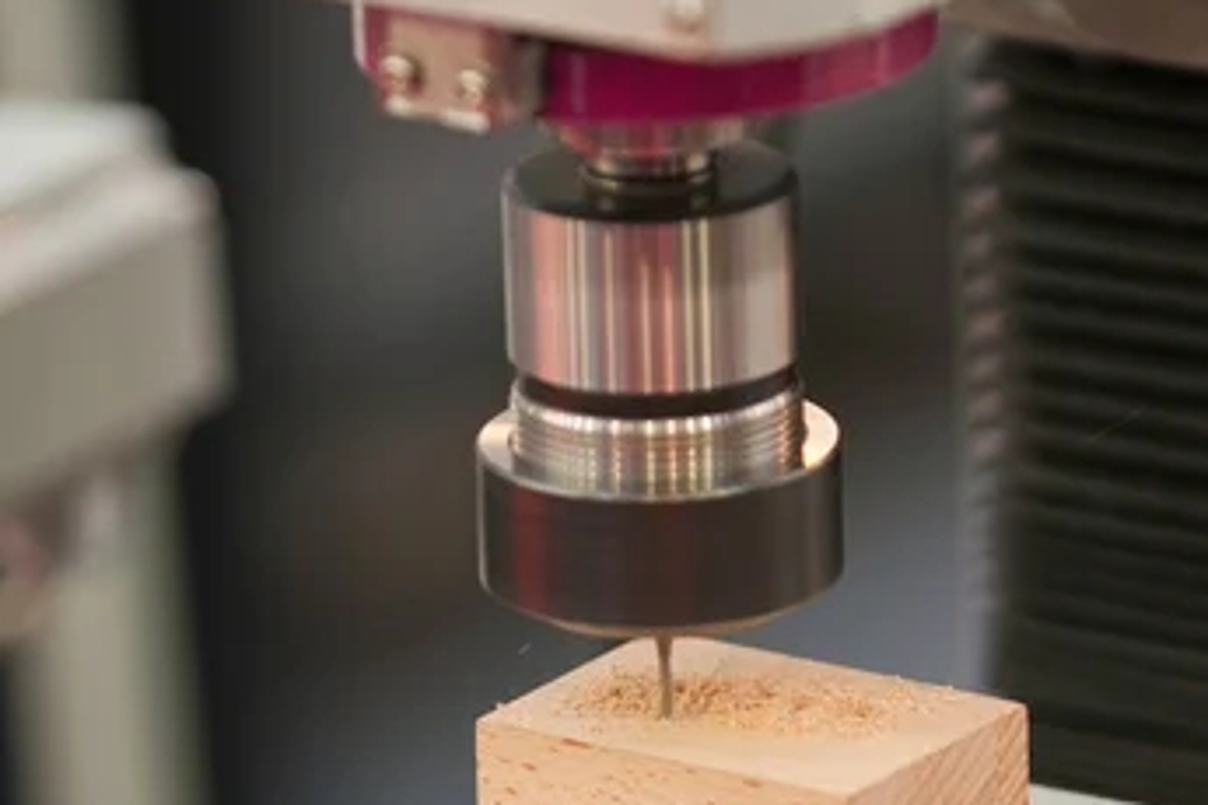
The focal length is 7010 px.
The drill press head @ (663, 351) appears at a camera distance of 100.6 centimeters.
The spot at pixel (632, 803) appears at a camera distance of 107.2 centimeters.
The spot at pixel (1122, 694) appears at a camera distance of 124.3 centimeters.
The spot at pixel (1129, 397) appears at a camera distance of 122.2 centimeters.
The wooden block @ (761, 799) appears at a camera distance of 105.6 centimeters.
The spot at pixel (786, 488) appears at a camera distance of 102.4 centimeters.
